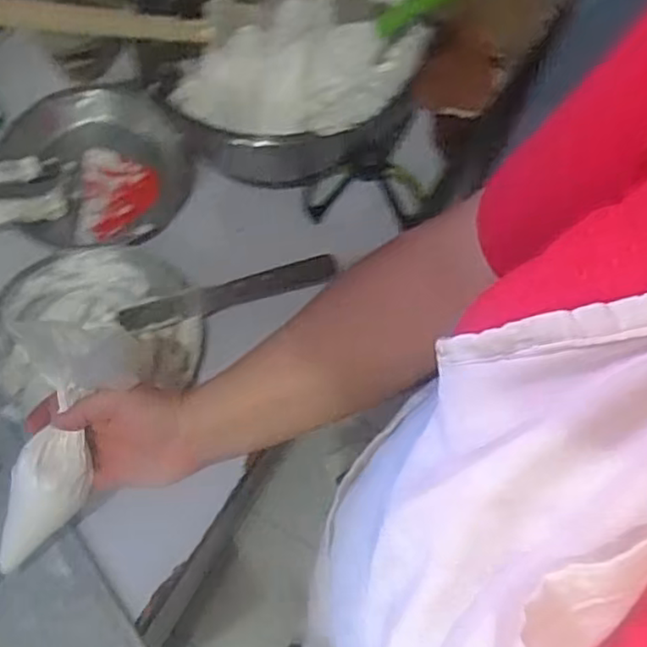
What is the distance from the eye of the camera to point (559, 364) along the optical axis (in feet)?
0.761

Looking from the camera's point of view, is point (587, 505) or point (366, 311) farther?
point (366, 311)

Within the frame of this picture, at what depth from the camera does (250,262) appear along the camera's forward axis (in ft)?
2.616

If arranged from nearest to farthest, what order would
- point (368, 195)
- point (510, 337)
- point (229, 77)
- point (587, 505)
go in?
point (587, 505) → point (510, 337) → point (229, 77) → point (368, 195)

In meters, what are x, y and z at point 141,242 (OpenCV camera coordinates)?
(-0.219, -0.092, 0.762)

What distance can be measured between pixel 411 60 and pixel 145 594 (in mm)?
619

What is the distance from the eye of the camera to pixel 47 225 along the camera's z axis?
778mm

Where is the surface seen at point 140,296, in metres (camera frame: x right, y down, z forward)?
(-0.216, -0.028, 0.740)

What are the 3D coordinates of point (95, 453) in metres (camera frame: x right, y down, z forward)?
(-0.193, 0.109, 0.506)

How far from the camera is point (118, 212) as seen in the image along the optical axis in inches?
31.56

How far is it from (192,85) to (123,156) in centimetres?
14.0

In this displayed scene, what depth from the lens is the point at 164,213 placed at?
788 mm

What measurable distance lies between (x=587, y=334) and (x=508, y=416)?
4.1 cm

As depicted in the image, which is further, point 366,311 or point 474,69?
point 474,69

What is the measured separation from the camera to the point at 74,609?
0.566 m

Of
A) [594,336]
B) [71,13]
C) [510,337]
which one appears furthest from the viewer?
[71,13]

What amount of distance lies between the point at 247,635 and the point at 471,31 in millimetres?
1089

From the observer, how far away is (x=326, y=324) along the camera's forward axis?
468 millimetres

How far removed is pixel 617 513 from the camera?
196 mm

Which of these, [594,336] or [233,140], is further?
[233,140]

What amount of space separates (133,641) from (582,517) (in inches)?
20.06

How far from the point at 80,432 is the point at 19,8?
0.401m

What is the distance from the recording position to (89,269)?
73.6 cm
